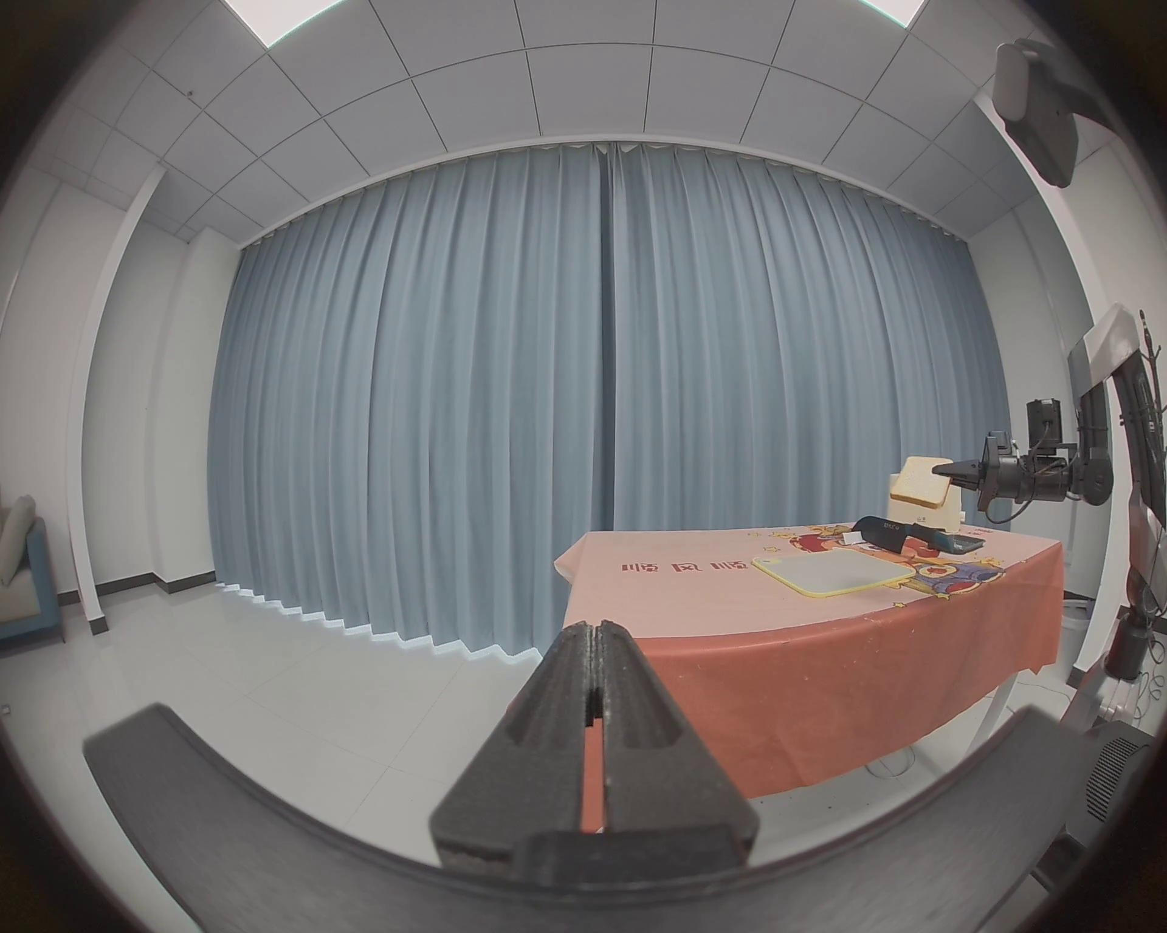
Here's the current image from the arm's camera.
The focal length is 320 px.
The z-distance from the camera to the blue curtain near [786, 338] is 1304 mm.
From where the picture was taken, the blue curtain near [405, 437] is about 1405 mm away.
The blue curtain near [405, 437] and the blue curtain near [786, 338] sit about 1903 mm from each other.
